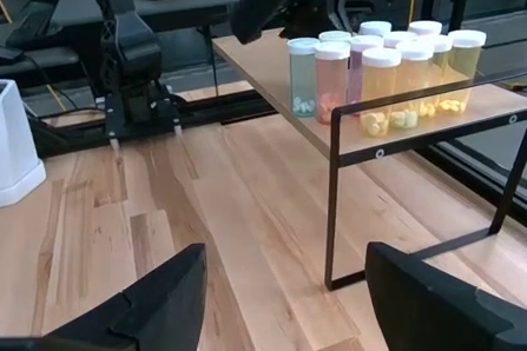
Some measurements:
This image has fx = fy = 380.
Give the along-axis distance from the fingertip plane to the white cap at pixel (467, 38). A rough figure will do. The white cap at pixel (467, 38): 21 cm.
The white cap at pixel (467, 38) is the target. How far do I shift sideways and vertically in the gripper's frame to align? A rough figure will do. It's 15 cm right and 6 cm up.
